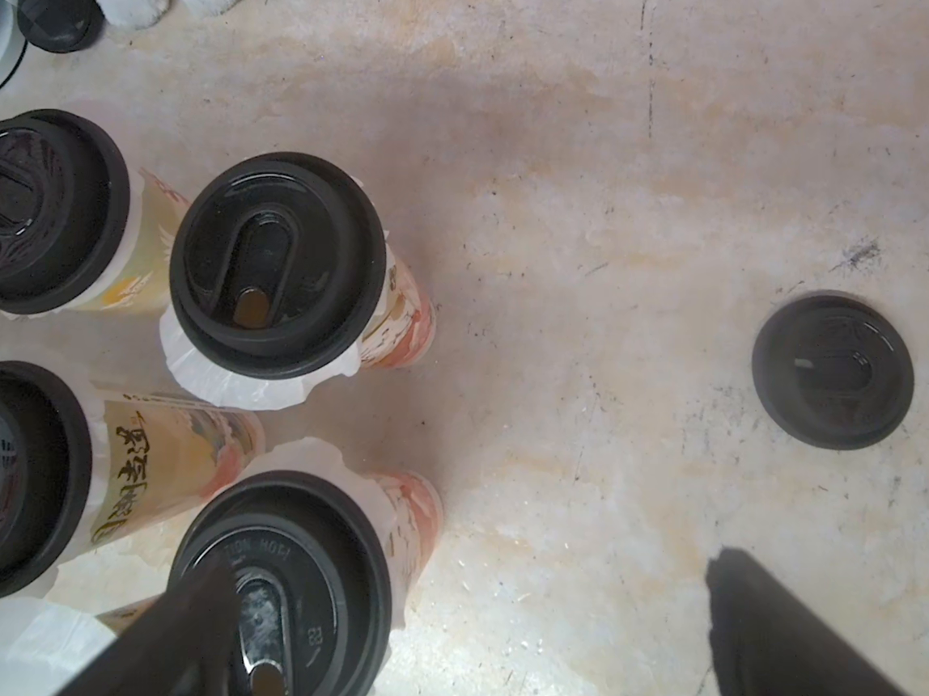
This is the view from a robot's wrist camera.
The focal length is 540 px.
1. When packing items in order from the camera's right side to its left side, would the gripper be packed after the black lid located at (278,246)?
no
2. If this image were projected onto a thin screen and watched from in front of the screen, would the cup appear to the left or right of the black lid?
left
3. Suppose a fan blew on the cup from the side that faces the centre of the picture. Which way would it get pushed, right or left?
left
